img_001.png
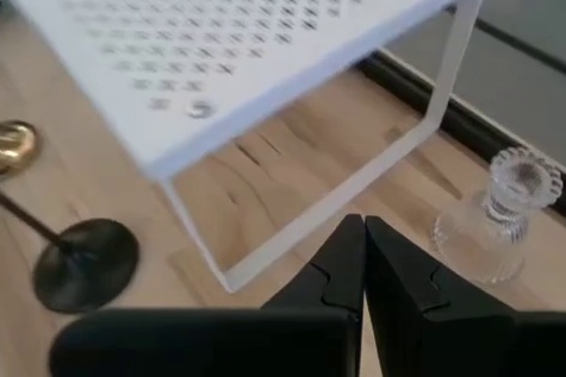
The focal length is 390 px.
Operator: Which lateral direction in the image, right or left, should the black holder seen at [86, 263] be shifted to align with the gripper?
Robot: right
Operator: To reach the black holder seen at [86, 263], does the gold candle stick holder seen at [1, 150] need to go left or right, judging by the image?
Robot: right
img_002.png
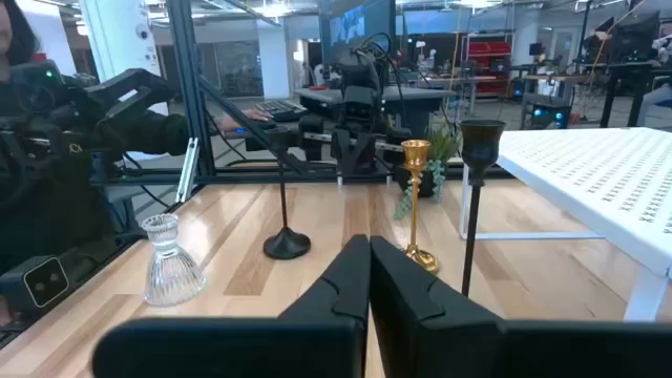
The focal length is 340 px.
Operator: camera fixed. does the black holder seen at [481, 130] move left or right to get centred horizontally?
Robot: left
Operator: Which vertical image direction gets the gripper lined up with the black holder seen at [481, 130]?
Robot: up
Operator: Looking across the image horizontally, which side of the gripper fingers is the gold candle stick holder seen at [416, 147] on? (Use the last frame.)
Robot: right
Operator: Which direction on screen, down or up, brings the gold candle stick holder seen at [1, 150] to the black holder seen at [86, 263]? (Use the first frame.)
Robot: down
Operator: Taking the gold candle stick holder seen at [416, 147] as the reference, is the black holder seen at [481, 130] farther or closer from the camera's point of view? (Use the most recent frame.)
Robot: closer
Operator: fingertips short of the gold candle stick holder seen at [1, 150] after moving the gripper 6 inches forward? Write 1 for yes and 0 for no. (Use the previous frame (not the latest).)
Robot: 1
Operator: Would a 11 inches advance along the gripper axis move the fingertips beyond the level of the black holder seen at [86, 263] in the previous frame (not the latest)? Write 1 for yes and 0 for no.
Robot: 1
